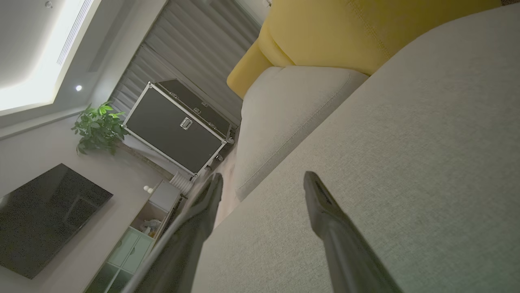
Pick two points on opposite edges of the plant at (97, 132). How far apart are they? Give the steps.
Real size ≈ 77.9 cm
Edges: (83, 154), (113, 110)
Size in the image = √((113 − 83)² + (154 − 110)²) = 53 px
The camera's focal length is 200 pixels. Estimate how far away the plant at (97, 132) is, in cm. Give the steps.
Depth = focal length × real size ÷ size in the image = 200 × 77.9 ÷ 53 = 294.0 cm
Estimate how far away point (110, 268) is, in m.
1.82
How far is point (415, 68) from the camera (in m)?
0.29
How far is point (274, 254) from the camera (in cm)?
25.6
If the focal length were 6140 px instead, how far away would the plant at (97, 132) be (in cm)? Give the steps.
Depth = focal length × real size ÷ size in the image = 6140 × 77.9 ÷ 53 = 9024.6 cm
